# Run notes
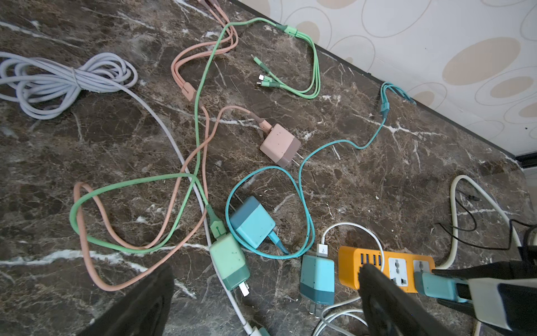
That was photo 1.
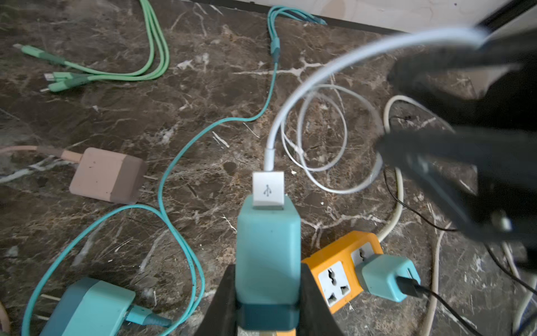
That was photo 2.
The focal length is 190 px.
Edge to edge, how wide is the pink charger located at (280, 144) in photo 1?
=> ~1.8 in
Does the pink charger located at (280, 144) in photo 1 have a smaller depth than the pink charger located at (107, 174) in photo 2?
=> no
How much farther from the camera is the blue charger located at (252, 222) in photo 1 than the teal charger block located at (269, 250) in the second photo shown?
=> 5.9 in
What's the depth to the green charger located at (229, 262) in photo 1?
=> ~7.5 in
